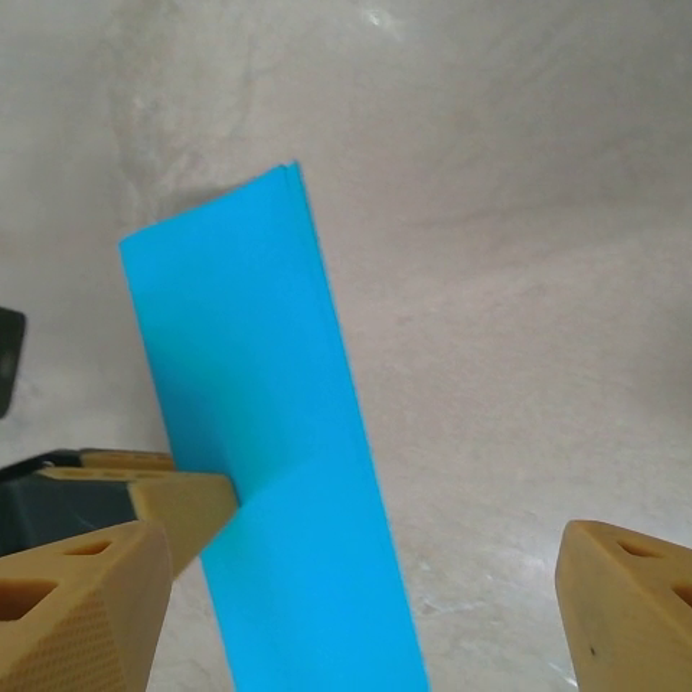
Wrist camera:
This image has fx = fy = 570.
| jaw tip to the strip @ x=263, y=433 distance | 11.9 centimetres |
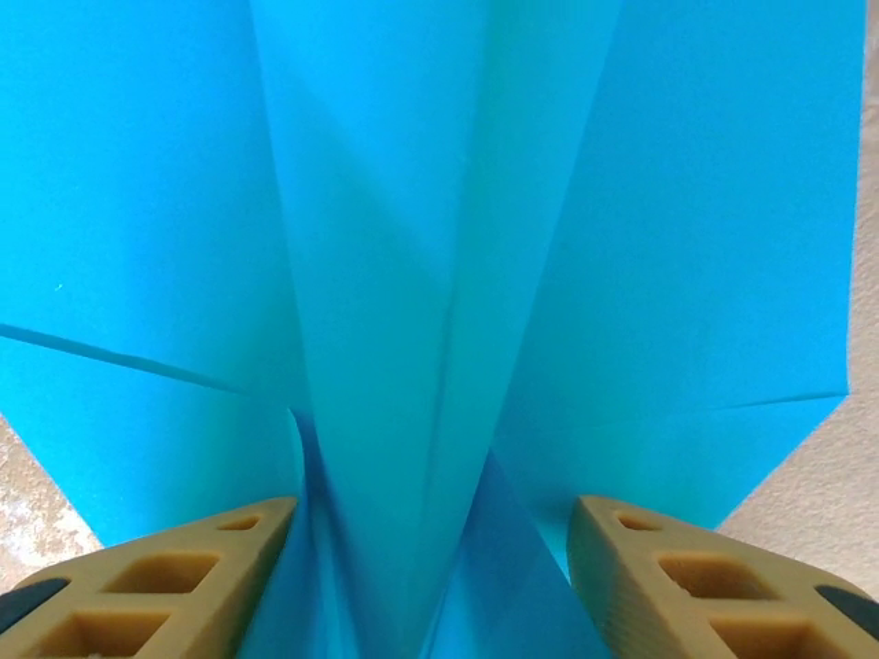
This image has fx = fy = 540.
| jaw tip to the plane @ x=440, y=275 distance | 4.5 centimetres |
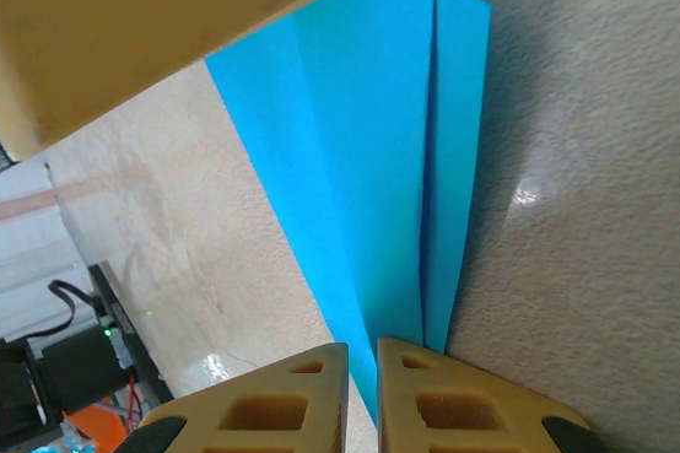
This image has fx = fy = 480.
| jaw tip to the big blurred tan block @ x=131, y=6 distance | 7.4 centimetres |
